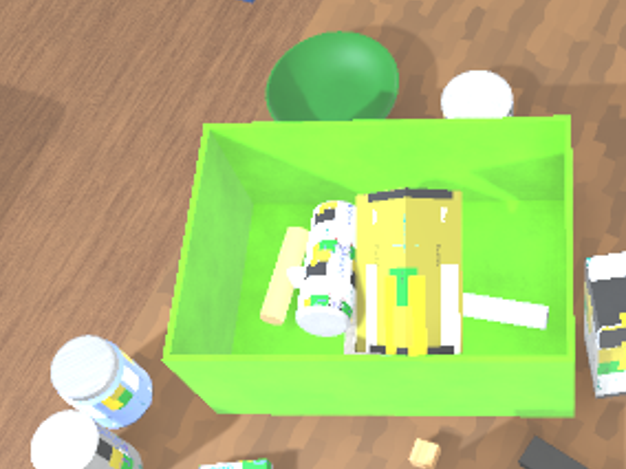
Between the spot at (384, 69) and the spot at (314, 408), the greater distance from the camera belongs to the spot at (384, 69).
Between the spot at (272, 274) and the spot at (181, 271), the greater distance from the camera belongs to the spot at (272, 274).
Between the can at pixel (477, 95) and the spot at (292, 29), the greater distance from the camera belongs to the spot at (292, 29).
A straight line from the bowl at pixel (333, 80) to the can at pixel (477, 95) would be 19.3 cm long.
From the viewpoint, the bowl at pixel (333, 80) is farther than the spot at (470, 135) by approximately 24.5 cm.
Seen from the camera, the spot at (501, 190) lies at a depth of 114.9 cm.
